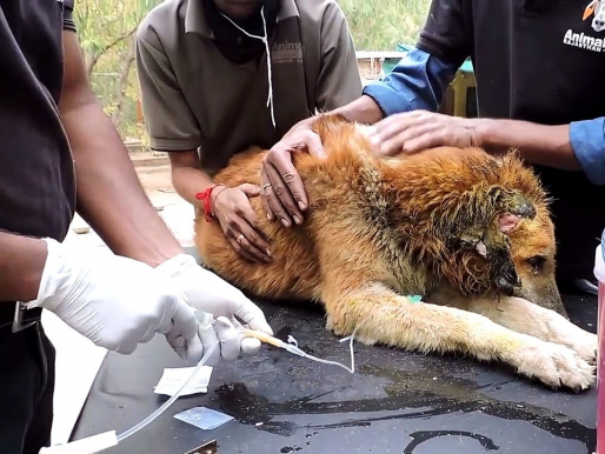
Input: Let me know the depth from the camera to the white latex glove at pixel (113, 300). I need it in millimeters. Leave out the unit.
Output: 819
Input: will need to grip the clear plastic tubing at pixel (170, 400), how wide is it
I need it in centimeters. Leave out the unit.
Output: 0.4
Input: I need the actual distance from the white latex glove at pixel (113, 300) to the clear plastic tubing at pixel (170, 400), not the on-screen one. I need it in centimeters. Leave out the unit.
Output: 11.9
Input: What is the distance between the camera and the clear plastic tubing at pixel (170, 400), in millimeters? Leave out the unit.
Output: 865
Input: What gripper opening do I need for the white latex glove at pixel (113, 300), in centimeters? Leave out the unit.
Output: 8.5
